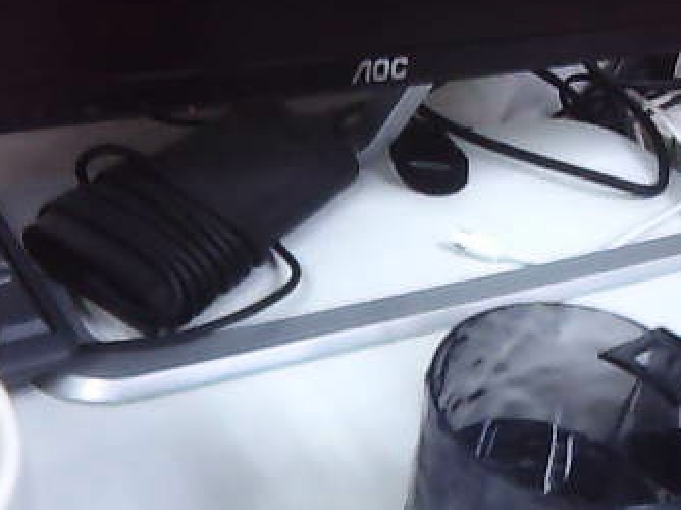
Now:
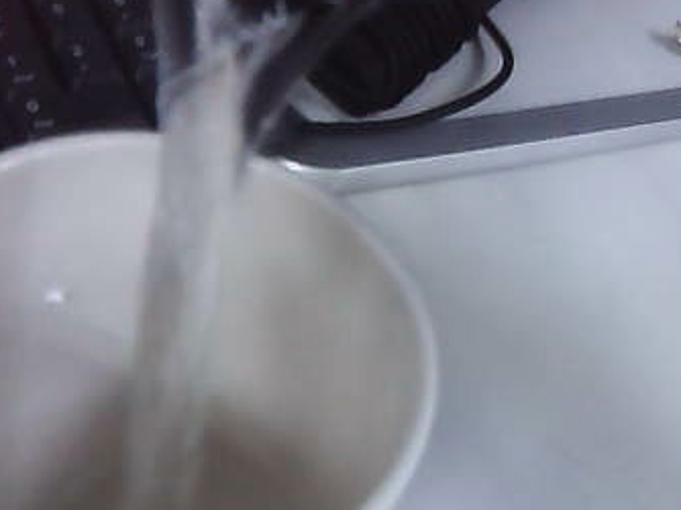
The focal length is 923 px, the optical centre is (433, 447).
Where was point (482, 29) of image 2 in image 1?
[275, 252]
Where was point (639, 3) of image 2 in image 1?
[425, 220]
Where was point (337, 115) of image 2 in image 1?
[130, 333]
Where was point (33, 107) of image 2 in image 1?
out of view
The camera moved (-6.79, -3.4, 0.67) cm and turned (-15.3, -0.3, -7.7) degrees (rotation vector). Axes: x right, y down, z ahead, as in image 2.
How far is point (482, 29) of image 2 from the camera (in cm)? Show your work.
Same point in image 1: (275, 252)
Lens distortion: small
With the camera's turn undone = (275, 252) rotated by (15.3, 0.3, 7.7) degrees = (312, -49)
Disparity in x = 312 - 482 = -170 px
Pixels from centre = 312 - 433 = -121 px
Depth = (focal length × move right - pixels from centre × move ahead) / disparity = (923 × (-6.79) - (-121) × 0.67) / (-170) = (-6267.17 - (-81.07)) / (-170) = -6186.1 / (-170) = 36.4 cm
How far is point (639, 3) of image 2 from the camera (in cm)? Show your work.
Same point in image 1: (425, 220)
Lens distortion: small
With the camera's turn undone = (425, 220) rotated by (15.3, 0.3, 7.7) degrees = (481, -65)
Disparity in x = 481 - 639 = -158 px
Pixels from centre = 481 - 433 = 48 px
Depth = (focal length × move right - pixels from centre × move ahead) / disparity = (923 × (-6.79) - 48 × 0.67) / (-158) = (-6267.17 - 32.16) / (-158) = -6299.33 / (-158) = 39.9 cm
